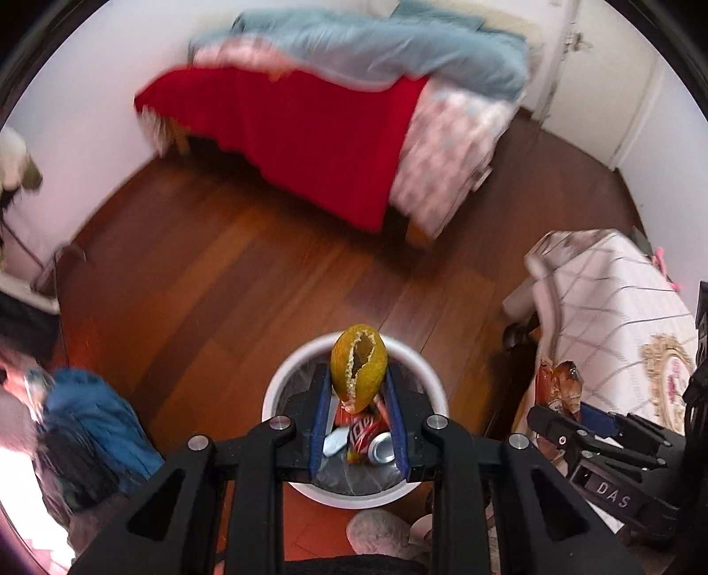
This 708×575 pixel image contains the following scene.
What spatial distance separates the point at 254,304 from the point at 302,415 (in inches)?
25.86

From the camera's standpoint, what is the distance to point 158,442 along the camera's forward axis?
0.49 metres

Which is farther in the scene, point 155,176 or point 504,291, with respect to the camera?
point 155,176

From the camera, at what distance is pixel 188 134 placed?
105.9 centimetres

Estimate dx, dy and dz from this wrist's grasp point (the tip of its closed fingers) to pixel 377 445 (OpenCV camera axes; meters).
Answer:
(0.034, 0.199, 0.263)

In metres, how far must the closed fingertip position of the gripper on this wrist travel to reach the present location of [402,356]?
0.24

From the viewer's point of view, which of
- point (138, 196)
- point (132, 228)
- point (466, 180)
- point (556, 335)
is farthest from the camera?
point (138, 196)

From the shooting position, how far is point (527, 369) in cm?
60.3

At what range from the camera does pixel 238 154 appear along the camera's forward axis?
1.04 m

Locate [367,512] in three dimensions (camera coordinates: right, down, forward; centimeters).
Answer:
(2.2, 44.3, 44.0)

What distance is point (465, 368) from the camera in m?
0.62

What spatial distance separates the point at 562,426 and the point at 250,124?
89.5cm

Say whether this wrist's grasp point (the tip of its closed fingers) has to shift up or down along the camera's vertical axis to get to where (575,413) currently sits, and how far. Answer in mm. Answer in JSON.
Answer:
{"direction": "down", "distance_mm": 43}

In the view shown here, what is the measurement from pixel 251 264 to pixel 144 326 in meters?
0.40

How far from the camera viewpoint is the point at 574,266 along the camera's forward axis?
36.6 centimetres

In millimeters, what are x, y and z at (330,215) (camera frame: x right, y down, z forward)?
(-84, -274, 847)

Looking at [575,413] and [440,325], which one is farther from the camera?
[440,325]

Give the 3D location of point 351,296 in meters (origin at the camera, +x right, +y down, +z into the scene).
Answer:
(-0.012, -0.009, 0.708)

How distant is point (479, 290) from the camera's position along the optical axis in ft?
2.39

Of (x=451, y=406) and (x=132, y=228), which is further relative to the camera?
(x=132, y=228)

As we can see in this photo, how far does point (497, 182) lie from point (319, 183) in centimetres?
80.8

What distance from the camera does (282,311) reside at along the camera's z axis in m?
0.68

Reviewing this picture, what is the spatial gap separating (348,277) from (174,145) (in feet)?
4.29

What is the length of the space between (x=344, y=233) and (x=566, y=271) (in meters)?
0.61

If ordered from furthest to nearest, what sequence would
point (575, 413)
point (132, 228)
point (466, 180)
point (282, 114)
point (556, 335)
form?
1. point (132, 228)
2. point (282, 114)
3. point (466, 180)
4. point (556, 335)
5. point (575, 413)

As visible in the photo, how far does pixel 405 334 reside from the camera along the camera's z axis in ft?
2.17

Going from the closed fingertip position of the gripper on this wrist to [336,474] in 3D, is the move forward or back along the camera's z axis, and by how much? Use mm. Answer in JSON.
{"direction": "forward", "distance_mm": 244}
